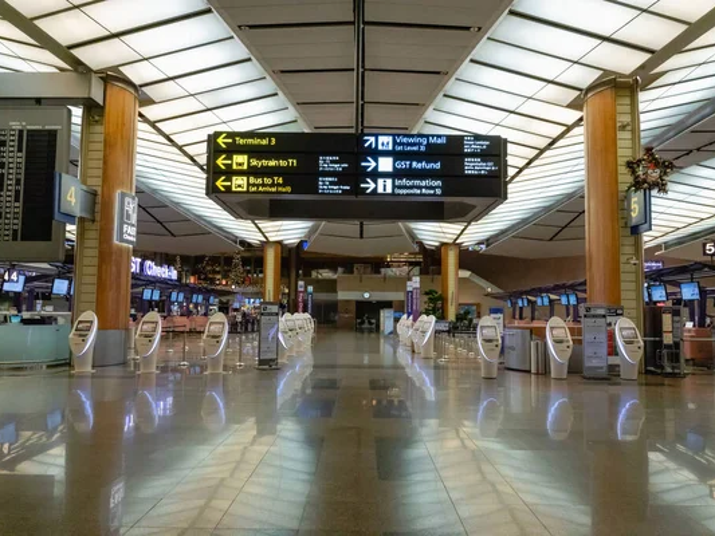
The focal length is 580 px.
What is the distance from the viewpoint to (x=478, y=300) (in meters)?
50.9

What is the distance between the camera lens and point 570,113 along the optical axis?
1440 centimetres

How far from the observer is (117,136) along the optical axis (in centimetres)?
1243

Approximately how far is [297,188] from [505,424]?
595 centimetres

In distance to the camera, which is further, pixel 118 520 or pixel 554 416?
pixel 554 416

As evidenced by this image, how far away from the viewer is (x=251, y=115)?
15.6 meters

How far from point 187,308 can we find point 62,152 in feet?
108

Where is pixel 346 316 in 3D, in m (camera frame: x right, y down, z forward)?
(-1.03, 4.65, 54.81)

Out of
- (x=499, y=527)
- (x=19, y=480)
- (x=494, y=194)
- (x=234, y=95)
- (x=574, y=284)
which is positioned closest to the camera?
(x=499, y=527)

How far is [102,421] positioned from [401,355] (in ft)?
38.0

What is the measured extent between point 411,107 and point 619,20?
19.1ft

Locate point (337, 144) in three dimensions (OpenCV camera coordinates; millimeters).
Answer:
(-373, -2292, 10661)

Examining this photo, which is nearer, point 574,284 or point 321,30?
point 321,30

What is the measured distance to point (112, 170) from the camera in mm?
12316

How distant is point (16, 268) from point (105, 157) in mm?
11650

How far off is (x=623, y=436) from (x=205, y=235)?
30.5 m

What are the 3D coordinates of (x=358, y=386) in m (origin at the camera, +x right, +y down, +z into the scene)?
(0.02, 1.93, 9.41)

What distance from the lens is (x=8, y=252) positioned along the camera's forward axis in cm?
1013

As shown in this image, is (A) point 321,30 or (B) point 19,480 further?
(A) point 321,30

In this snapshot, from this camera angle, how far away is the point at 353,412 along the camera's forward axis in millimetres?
6922

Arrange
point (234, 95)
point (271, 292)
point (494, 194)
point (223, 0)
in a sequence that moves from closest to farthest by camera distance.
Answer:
point (223, 0) → point (494, 194) → point (234, 95) → point (271, 292)

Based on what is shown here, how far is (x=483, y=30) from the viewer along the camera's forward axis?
31.7 ft

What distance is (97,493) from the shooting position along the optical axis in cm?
369
